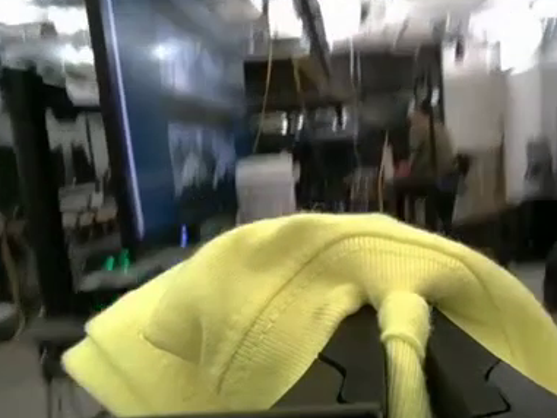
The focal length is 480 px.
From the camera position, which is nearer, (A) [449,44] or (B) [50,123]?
(B) [50,123]

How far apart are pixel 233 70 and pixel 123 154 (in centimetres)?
52.3

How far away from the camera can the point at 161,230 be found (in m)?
0.707

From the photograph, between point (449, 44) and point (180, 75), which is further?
point (449, 44)

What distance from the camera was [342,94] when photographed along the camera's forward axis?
440.7 cm

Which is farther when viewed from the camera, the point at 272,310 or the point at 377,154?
the point at 377,154

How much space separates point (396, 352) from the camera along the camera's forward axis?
0.077 metres

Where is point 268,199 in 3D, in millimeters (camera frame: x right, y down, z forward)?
(-15, -16, 858)

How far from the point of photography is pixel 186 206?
2.608 ft

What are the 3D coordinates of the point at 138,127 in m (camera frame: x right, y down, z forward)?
(-0.186, -0.109, 0.683)

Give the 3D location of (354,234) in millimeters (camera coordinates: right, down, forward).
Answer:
(17, 6, 101)

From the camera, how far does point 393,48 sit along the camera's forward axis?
4.320 m

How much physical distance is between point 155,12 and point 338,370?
78.6cm

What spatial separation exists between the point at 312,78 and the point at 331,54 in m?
0.276

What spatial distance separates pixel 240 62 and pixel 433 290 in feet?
3.778

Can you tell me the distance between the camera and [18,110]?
0.789m

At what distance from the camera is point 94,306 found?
2.528 feet

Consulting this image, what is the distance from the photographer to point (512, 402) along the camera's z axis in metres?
0.056

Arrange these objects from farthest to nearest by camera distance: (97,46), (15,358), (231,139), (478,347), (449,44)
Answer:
(449,44) > (15,358) > (231,139) > (97,46) > (478,347)

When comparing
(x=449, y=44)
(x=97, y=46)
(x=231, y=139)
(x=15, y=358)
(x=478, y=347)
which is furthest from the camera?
(x=449, y=44)

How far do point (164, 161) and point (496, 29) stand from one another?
4.289 m

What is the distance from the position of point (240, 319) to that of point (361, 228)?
1.32 inches

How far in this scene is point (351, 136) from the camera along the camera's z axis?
4.156m
